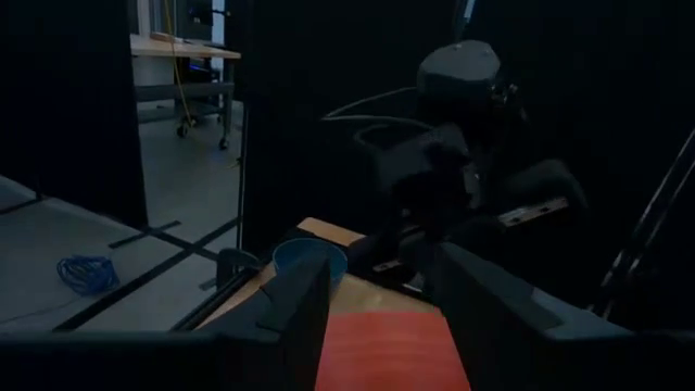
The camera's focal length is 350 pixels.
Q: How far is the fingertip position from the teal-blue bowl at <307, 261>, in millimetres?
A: Distance from the claw tips to the teal-blue bowl at <307, 261> is estimated at 28 millimetres.
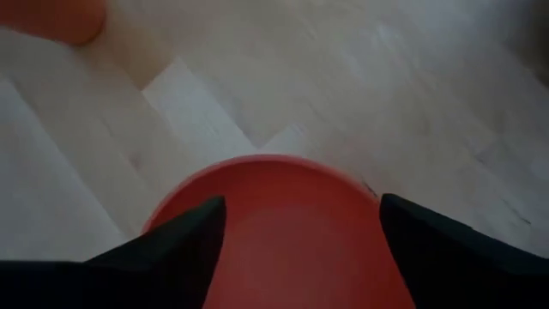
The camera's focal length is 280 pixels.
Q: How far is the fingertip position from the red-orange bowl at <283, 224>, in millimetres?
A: Distance from the claw tips to the red-orange bowl at <283, 224> is estimated at 102 millimetres.
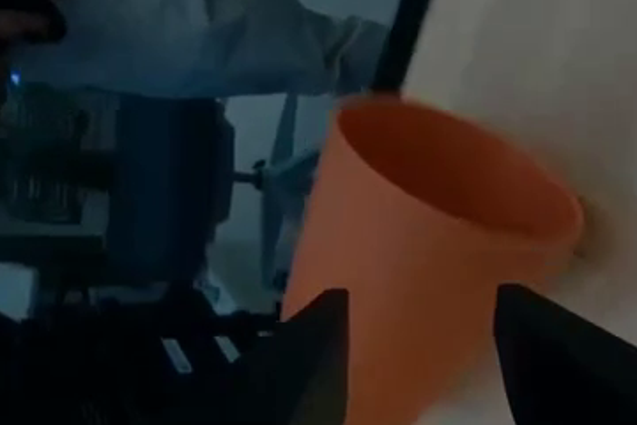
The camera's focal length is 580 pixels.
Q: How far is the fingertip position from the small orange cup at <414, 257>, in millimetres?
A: Distance from the claw tips to the small orange cup at <414, 257> is estimated at 59 millimetres.
